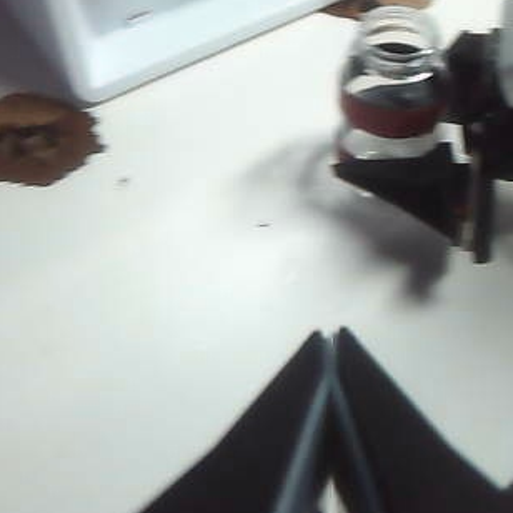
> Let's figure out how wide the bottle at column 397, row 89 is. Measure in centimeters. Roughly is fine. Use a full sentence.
To fit around the bottle at column 397, row 89, the fingers should spread 6 centimeters.
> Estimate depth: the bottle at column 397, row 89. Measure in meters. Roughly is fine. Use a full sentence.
The estimated depth of the bottle at column 397, row 89 from the camera is 0.40 meters.
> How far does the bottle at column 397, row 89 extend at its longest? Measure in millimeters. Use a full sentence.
In the real world, the longest dimension of the bottle at column 397, row 89 is about 83 millimeters.
